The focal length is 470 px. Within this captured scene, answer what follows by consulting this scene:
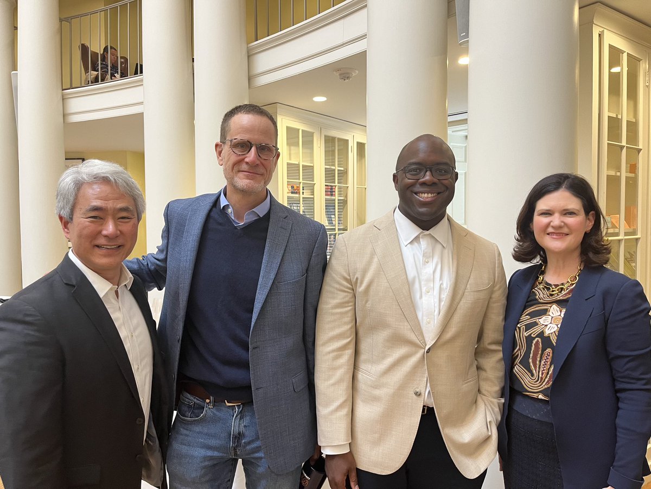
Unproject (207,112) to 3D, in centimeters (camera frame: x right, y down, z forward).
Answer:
(-115, -129, 459)

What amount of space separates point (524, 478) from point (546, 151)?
1.43 metres

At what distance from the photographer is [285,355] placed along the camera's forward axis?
1540 mm

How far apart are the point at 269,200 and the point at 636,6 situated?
10.1ft

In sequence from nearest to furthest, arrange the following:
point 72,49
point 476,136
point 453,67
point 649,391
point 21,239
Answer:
point 649,391
point 476,136
point 453,67
point 21,239
point 72,49

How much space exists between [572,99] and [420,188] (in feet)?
4.14

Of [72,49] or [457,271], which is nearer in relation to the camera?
[457,271]

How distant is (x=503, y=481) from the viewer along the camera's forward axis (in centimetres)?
209

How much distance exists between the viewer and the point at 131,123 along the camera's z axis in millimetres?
6871

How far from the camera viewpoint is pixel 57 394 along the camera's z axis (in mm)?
1139

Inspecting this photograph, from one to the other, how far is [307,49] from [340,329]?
3.65 m

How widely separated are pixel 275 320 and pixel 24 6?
697cm

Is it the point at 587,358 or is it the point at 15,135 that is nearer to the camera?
the point at 587,358

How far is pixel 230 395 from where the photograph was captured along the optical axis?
1.54 metres

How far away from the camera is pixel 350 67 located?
4418 millimetres

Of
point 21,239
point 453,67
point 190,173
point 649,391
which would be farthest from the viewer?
point 21,239

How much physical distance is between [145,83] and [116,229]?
14.4 feet

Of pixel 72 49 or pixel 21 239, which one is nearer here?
pixel 21 239

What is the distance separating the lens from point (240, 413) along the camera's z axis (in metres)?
1.54

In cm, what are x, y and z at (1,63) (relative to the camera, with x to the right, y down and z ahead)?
(-476, -266, 692)

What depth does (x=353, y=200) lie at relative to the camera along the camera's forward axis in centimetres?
709

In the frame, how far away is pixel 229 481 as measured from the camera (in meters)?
1.64

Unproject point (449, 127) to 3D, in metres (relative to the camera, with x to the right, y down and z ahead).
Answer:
(1.73, -1.63, 6.57)
